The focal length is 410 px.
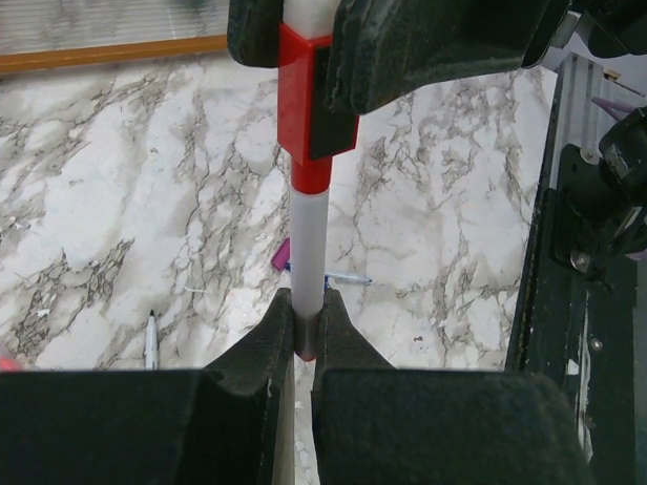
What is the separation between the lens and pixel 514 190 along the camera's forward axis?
0.513m

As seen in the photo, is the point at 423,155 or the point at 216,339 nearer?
the point at 216,339

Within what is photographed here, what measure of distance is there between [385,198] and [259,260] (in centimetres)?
16.1

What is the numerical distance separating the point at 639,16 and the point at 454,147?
1.121 ft

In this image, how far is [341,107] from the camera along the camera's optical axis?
0.221ft

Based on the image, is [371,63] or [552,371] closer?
[371,63]

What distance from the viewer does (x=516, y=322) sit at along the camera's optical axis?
42.9 centimetres

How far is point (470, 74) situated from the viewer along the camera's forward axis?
97mm

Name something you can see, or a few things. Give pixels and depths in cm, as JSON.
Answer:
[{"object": "red cap", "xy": [304, 106], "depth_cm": 7.1}, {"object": "pen", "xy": [307, 241], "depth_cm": 10.1}]

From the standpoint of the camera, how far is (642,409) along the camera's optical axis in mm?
410

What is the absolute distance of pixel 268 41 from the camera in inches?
2.67

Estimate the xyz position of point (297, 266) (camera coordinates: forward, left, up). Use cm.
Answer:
(10.8, 0.7, -0.6)

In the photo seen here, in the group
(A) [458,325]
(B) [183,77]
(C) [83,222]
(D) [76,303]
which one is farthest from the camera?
(B) [183,77]

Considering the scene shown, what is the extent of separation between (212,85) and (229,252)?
216 millimetres

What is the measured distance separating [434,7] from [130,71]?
1.586ft

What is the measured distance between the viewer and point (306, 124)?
0.074 metres

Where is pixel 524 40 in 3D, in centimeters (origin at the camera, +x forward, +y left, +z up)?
(10.5, -5.2, 5.2)

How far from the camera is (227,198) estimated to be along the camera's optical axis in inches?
16.56
